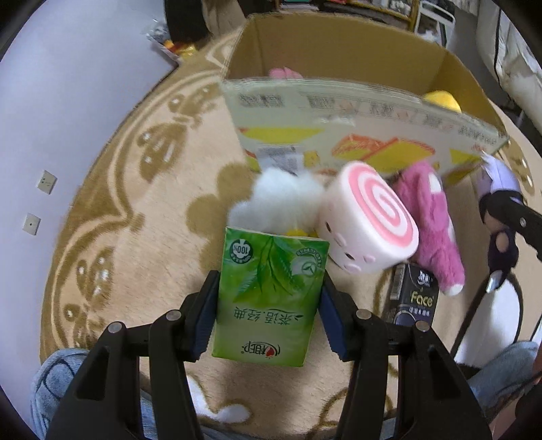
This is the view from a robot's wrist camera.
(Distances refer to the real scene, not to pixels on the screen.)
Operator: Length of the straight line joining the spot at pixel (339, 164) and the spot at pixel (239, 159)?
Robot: 10.1 cm
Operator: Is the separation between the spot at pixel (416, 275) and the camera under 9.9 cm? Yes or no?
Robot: no
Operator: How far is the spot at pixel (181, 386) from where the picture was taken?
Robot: 4.1 cm
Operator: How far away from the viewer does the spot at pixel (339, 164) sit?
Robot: 17.5 cm
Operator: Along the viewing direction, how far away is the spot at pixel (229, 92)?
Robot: 10.2 cm
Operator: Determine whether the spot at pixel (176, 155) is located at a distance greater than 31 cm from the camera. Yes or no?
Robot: no
